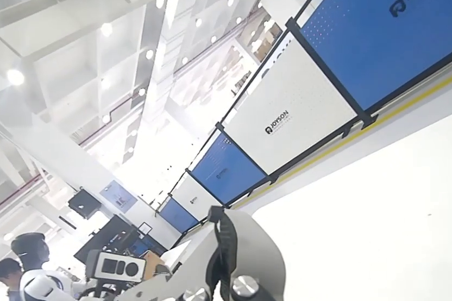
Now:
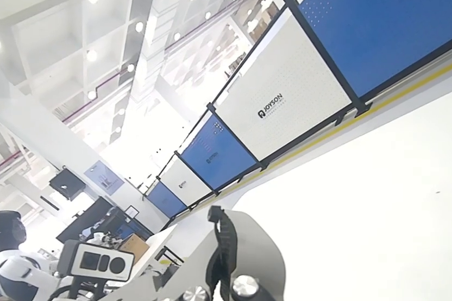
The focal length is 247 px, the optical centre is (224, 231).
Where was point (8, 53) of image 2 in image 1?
[31, 85]
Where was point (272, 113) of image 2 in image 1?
[279, 129]
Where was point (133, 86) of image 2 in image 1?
[145, 108]
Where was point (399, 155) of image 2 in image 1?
[395, 178]
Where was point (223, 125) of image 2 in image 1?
[232, 142]
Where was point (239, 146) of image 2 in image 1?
[248, 161]
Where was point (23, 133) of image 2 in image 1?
[43, 157]
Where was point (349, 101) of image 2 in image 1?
[354, 114]
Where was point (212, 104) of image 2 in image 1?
[220, 123]
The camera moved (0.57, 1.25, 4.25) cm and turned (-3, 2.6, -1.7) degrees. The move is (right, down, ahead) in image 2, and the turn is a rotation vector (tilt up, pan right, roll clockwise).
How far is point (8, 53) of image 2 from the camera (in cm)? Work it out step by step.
Same point in image 1: (31, 85)
Lens distortion: too large to triangulate
Estimated depth ≈ 421.7 cm
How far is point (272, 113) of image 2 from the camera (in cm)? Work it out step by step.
Same point in image 1: (279, 129)
Lens distortion: small
Without the rotation = (279, 129) rotated by (3, -2.6, 1.7) degrees = (272, 116)
Shift in y = 116 - 113 = 3 px, too small to triangulate
Estimated depth ≈ 262.3 cm
